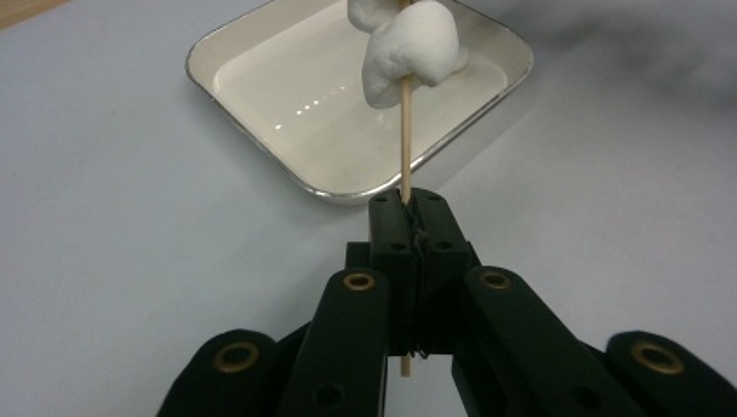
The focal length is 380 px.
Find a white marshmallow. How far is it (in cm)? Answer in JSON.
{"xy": [412, 42], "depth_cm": 11.0}
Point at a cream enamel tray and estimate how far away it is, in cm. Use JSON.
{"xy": [275, 65], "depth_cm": 23.0}
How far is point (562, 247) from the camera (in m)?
0.163
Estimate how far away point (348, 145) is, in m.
0.196
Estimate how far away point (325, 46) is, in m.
0.237
